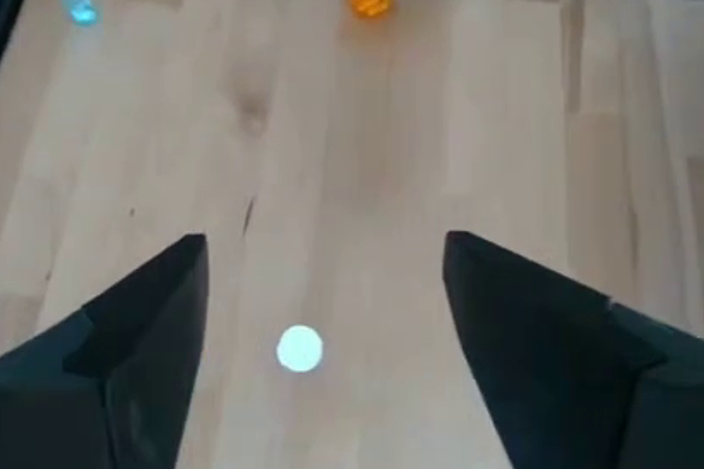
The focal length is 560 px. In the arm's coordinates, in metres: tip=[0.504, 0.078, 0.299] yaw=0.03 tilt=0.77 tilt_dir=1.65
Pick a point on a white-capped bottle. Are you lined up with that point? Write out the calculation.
White-capped bottle: pixel (301, 349)
Where the gripper would land if it went straight down: (318, 355)
Error right in the image: about -0.010 m
Error up in the image: about 0.003 m
Image right, in the arm's axes = (cos(yaw), sin(yaw)) = (cos(0.03), sin(0.03)) = (1.000, 0.030)
Image up, in the arm's axes = (-sin(yaw), cos(yaw)) = (-0.030, 1.000)
Move = error right * image right + error up * image up = -0.010 * (1.000, 0.030) + 0.003 * (-0.030, 1.000) = (-0.010, 0.003) m
Goal = tip + move = (0.504, 0.078) + (-0.010, 0.003) = (0.494, 0.081) m
Length of the move = sqrt((-0.010)^2 + 0.003^2) = 0.010 m
Lined up (within 0.02 m)? 0.010 < 0.02, so yes
